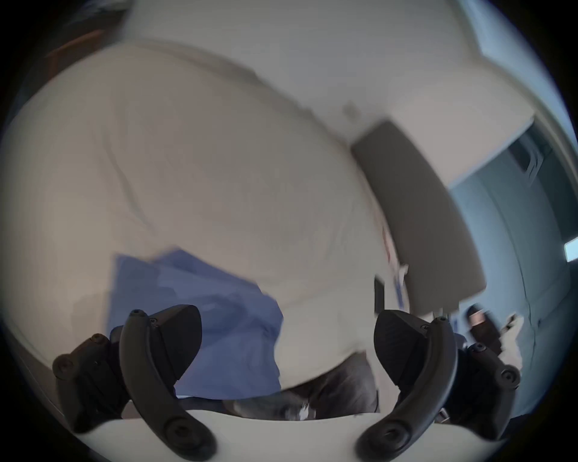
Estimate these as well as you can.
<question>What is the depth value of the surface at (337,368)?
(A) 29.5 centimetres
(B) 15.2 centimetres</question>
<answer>A</answer>
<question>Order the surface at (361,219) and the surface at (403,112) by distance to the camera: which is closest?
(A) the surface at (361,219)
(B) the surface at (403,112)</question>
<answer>A</answer>
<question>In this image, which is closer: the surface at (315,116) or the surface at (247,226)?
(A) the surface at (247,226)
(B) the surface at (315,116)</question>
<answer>A</answer>
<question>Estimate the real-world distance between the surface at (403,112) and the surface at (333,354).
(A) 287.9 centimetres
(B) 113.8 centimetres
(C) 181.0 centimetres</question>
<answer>C</answer>
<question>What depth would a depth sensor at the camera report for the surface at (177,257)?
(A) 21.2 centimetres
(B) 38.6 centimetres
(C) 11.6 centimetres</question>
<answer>A</answer>
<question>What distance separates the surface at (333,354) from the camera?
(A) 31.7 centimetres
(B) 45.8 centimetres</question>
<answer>A</answer>
